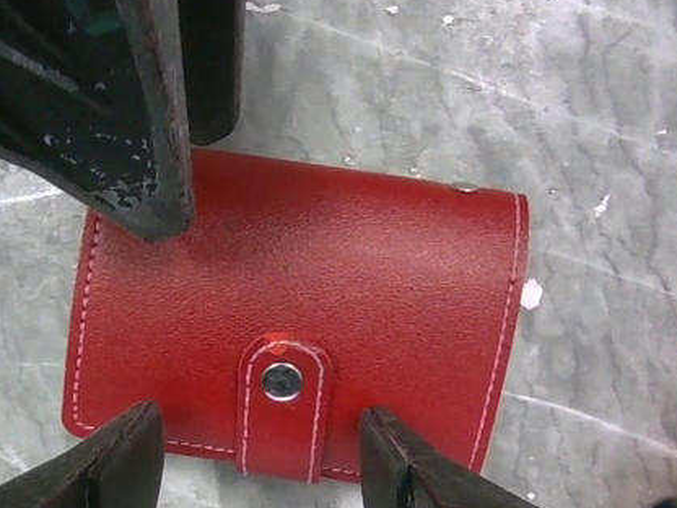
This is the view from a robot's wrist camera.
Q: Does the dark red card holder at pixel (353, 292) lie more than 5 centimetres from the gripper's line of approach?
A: No
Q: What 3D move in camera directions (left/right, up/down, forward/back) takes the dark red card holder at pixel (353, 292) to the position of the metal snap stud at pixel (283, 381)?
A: Left: 1.6 centimetres, down: 2.1 centimetres and back: 0.2 centimetres
